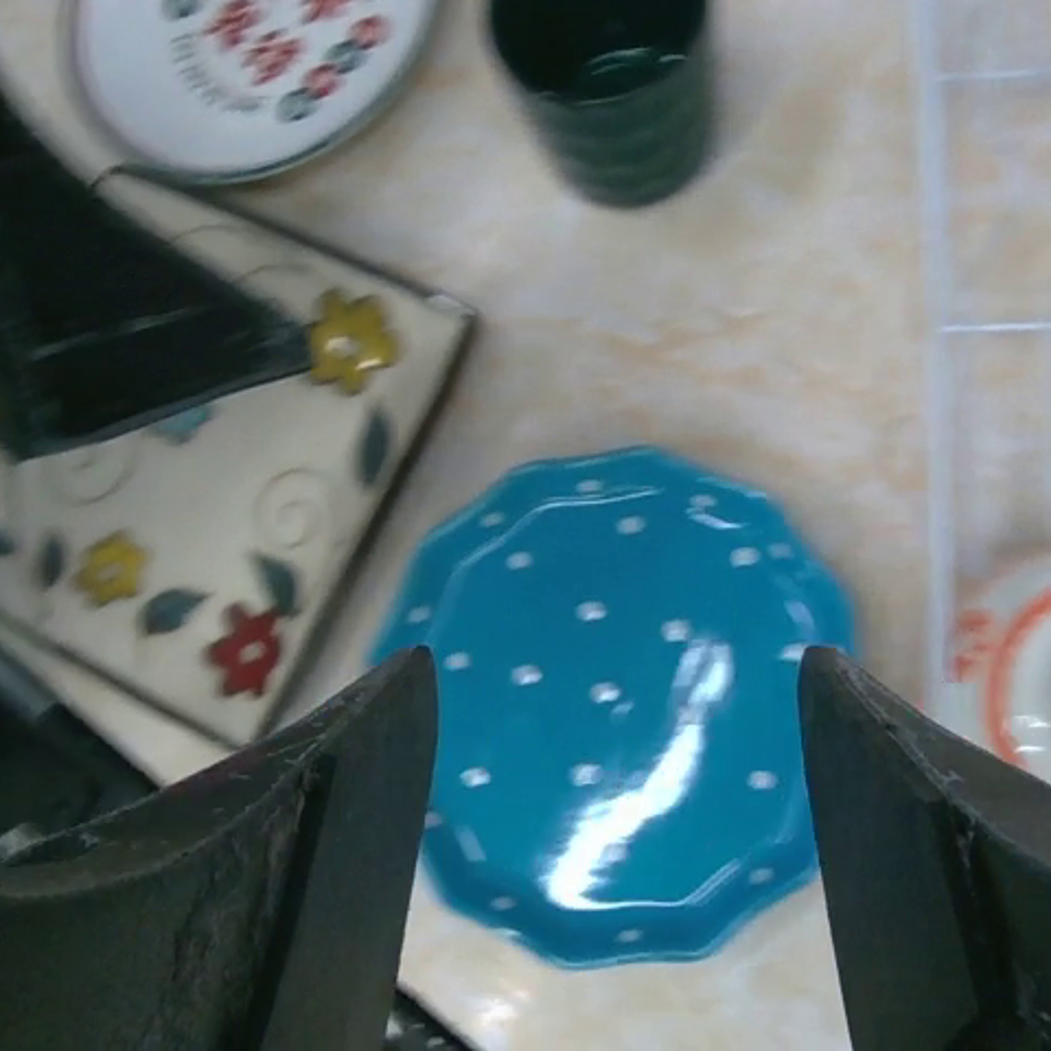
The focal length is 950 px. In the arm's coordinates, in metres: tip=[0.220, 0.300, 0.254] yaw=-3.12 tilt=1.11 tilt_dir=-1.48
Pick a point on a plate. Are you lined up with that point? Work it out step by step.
Plate: pixel (620, 596)
Where the gripper would land if lowered vertically: (716, 723)
Offset right in the picture ≈ -0.037 m
Offset up in the picture ≈ 0.051 m
Picture right, in the arm's axes = (cos(yaw), sin(yaw)) = (cos(-3.12), sin(-3.12)) = (-1.000, -0.022)
Picture up, in the arm's axes = (-sin(yaw), cos(yaw)) = (0.022, -1.000)
Move = offset right × picture right + offset up × picture up = -0.037 × (-1.000, -0.022) + 0.051 × (0.022, -1.000) = (0.038, -0.050) m
Target = tip + move = (0.220, 0.300) + (0.038, -0.050) = (0.258, 0.250) m
Length of the move = √(0.038² + (-0.050)²) = 0.063 m
Lined up (within 0.02 m)? 0.063 ≥ 0.02, so no
